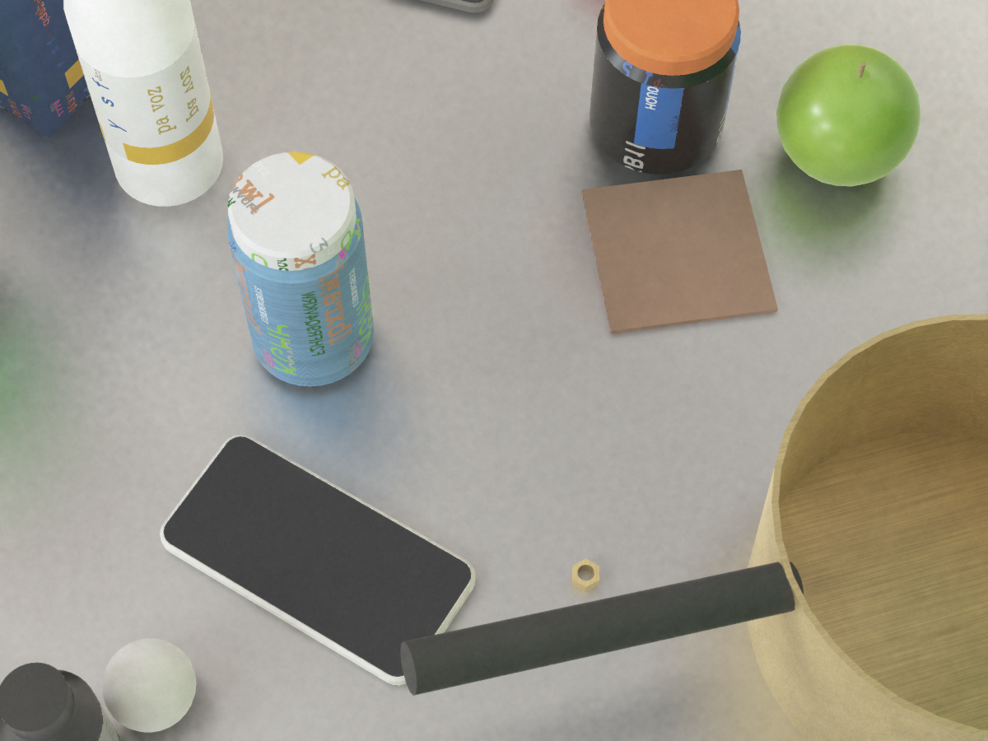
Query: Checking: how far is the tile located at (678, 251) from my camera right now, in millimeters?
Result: 988mm.
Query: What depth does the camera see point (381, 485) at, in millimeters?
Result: 927mm.
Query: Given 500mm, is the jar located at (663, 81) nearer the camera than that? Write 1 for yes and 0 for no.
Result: 0
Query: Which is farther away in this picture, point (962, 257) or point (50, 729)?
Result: Point (962, 257).
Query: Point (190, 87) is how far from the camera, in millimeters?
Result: 933mm.
